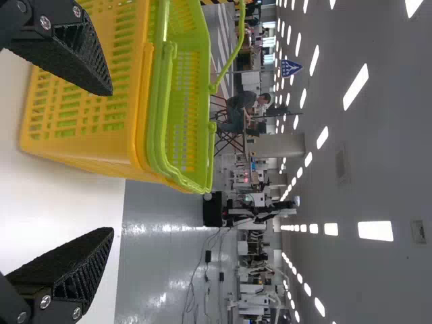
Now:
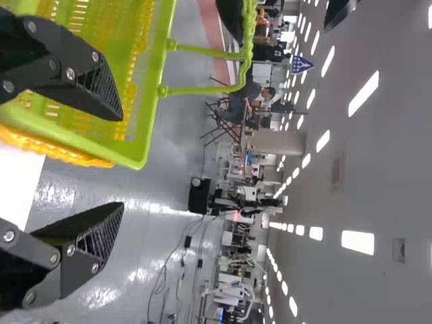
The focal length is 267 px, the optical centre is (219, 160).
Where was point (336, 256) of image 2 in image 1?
[355, 249]
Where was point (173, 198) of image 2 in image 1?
[189, 216]
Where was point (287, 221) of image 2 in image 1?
[299, 222]
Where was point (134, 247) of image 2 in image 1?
[162, 268]
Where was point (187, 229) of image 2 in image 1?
[205, 244]
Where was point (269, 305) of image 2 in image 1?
[294, 309]
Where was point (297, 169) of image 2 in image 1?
[300, 168]
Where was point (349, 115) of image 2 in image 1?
[345, 108]
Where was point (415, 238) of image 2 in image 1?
out of view
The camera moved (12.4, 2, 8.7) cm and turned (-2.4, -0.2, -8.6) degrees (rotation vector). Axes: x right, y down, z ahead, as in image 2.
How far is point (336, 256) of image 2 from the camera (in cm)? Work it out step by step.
Same point in image 1: (355, 249)
Lens distortion: small
Corrected for the turn = (355, 249) rotated by (2.4, 0.2, 8.6) degrees = (340, 256)
Shift in x = 340 - 336 = 4 px, too small to triangulate
Depth: about 475.9 cm
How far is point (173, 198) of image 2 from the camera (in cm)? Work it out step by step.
Same point in image 1: (189, 216)
Lens distortion: small
Corrected for the turn = (189, 216) rotated by (2.4, 0.2, 8.6) degrees = (183, 199)
Shift in x = 183 - 173 = 10 px
Pixels from centre = 183 - 219 = -36 px
Depth = (focal length * move right - pixels from centre * move ahead) / shift = (267 * 12.4 - (-36) * 8.7) / 10 = (3310.8 - (-313.2)) / 10 = 3624 / 10 = 362.4 cm
